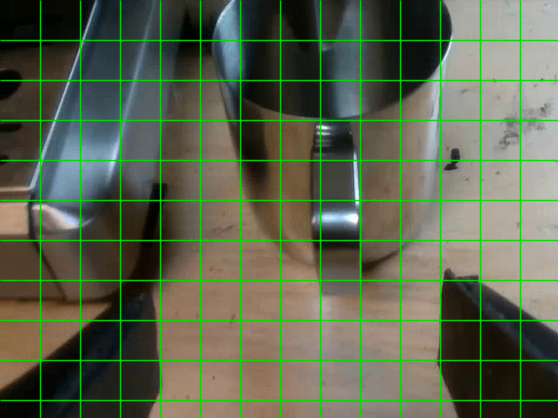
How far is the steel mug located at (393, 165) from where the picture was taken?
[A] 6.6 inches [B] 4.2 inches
[A]
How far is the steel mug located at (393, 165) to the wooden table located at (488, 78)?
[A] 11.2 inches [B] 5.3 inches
[B]
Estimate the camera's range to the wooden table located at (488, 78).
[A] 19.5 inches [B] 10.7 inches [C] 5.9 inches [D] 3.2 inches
[B]
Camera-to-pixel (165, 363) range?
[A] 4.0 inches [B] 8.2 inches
[B]
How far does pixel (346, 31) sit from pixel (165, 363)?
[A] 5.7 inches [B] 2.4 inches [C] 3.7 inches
[A]
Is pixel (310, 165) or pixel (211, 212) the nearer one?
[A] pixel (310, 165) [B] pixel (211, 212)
[A]
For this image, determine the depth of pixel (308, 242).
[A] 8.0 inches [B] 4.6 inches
[A]
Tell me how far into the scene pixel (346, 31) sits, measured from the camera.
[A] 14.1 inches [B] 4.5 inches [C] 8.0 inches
[C]
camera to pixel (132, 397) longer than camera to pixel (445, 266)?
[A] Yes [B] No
[B]
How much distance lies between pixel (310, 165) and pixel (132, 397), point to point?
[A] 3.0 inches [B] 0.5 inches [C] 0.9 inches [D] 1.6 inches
[A]
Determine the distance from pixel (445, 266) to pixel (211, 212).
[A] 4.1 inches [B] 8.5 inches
[A]
